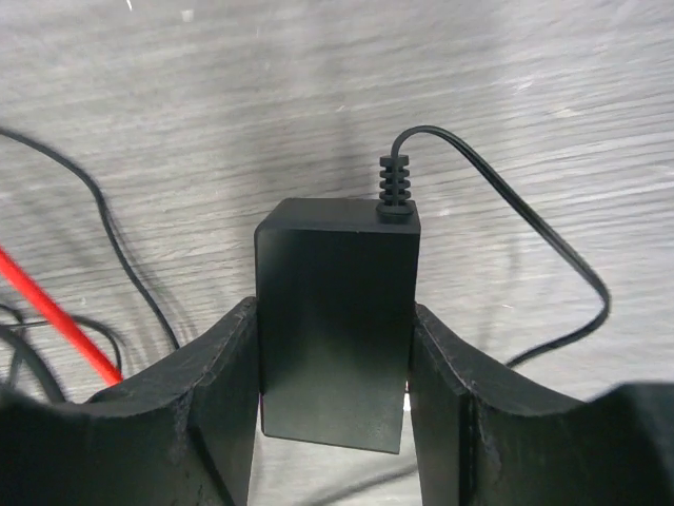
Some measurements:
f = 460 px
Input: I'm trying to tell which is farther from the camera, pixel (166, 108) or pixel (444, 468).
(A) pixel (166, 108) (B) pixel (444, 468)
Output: A
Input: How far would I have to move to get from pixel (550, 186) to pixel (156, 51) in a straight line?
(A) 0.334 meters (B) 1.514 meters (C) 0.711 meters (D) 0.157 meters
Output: D
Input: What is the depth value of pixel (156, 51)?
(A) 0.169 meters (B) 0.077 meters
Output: A
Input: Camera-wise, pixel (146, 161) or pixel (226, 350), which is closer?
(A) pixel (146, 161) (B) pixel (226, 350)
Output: B
